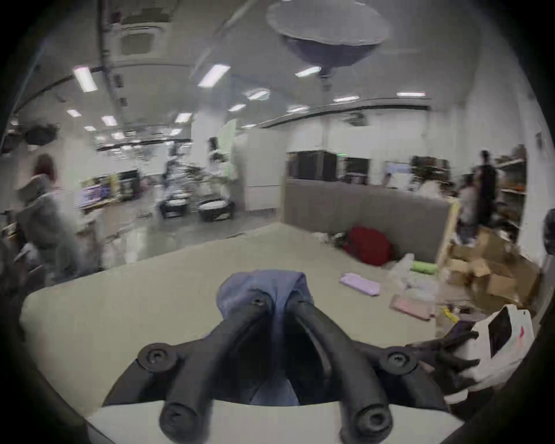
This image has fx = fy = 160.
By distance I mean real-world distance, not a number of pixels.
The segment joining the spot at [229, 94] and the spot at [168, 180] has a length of 15.4 ft.
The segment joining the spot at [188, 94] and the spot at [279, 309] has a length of 23.2 ft.
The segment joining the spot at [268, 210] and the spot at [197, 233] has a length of 5.5 ft.
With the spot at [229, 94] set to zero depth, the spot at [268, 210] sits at -4.5 ft.
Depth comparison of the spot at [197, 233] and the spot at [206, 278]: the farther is the spot at [197, 233].
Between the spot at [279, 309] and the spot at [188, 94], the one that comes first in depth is the spot at [279, 309].
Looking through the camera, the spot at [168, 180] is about 9.5 ft away.
